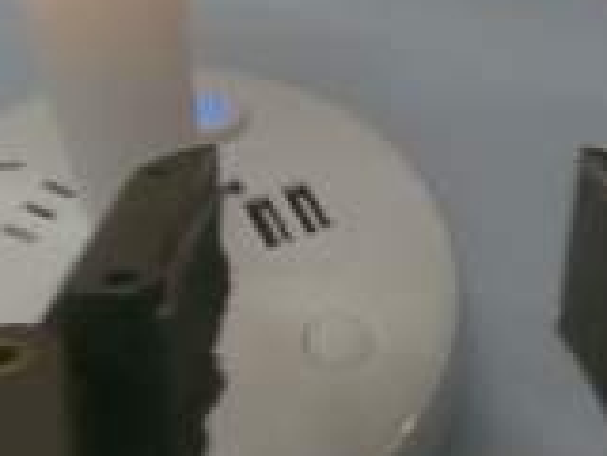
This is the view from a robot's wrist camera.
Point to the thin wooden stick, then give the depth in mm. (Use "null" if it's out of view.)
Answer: null
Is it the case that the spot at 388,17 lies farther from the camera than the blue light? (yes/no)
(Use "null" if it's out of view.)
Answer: yes
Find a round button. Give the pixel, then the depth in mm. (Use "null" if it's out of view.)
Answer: 335,340, 150 mm
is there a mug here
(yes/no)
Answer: no
